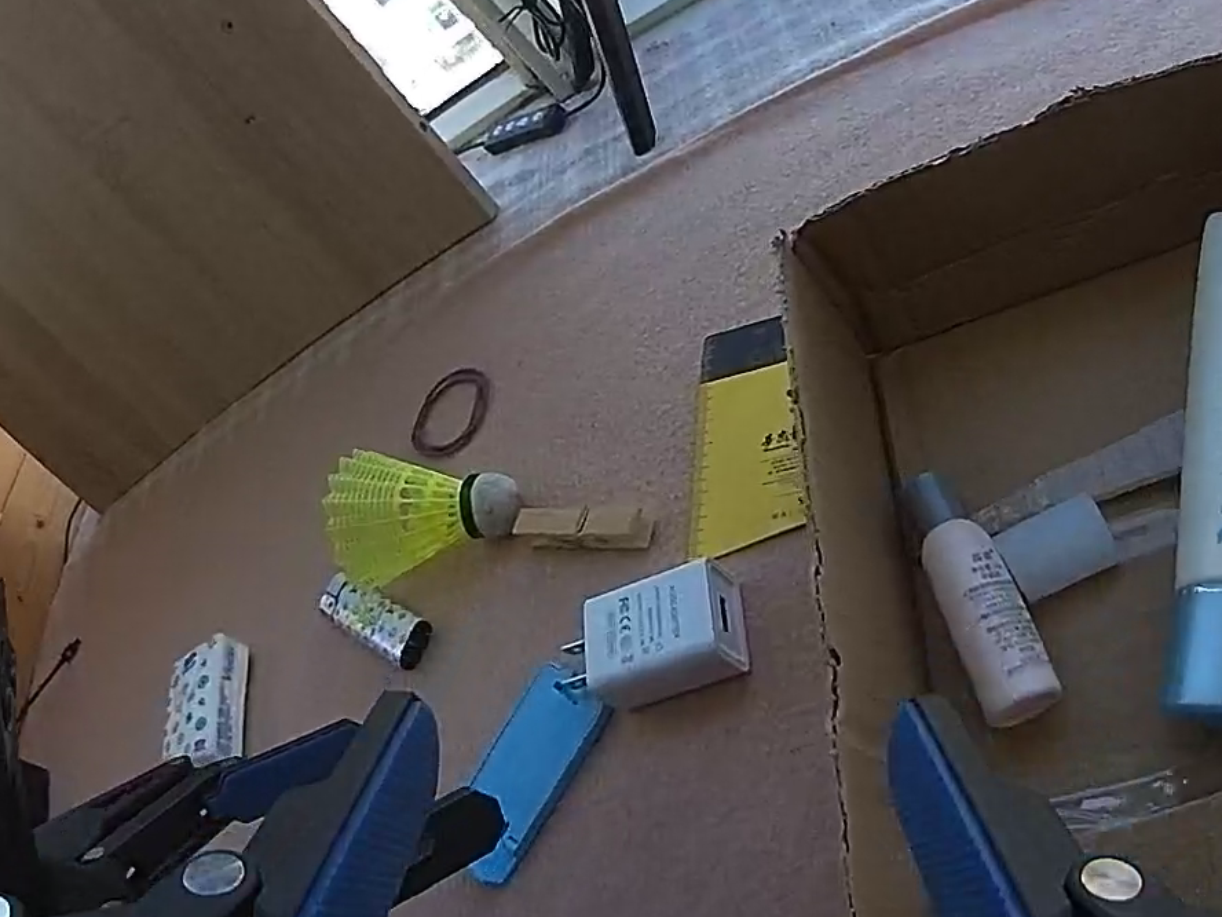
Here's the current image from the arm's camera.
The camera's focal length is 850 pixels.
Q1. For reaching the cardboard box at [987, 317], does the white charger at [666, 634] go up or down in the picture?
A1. up

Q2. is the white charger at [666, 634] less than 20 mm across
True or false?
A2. false

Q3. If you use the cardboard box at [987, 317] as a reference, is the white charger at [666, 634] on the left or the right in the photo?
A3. left

